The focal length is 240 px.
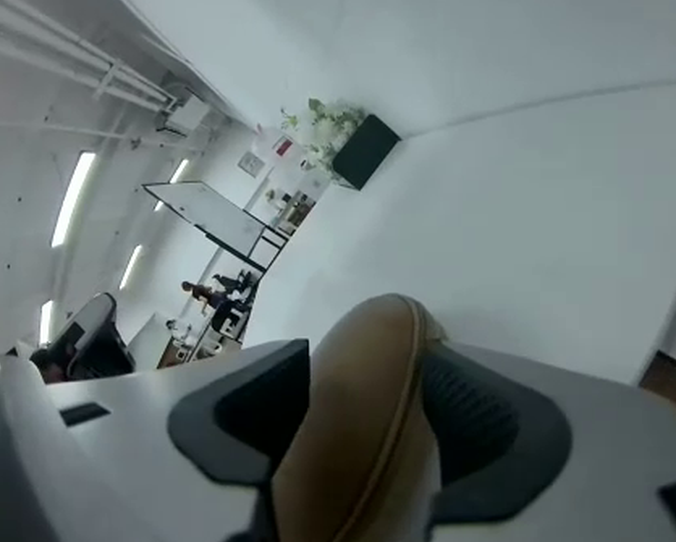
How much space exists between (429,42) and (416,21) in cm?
2.5

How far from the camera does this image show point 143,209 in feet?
15.887

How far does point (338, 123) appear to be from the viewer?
0.450 metres

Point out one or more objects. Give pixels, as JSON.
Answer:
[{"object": "case", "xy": [393, 368]}]

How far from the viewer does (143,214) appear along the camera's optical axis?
16.199ft

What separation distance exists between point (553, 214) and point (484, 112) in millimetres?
174

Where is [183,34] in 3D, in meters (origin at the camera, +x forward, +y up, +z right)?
(0.683, 0.981, -0.727)

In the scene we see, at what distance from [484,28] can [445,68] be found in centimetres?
7.6

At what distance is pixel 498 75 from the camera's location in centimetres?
14.3

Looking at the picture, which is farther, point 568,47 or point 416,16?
point 416,16

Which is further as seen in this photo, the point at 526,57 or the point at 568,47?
the point at 526,57

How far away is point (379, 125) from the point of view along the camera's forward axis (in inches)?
16.73

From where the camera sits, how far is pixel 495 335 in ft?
0.380

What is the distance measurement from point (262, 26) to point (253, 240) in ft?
6.082

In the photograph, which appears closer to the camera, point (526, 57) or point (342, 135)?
point (526, 57)

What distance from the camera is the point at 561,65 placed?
0.296ft

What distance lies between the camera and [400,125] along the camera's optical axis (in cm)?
38.7

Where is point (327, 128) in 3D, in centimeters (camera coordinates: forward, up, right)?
(44.8, 29.0, -2.7)
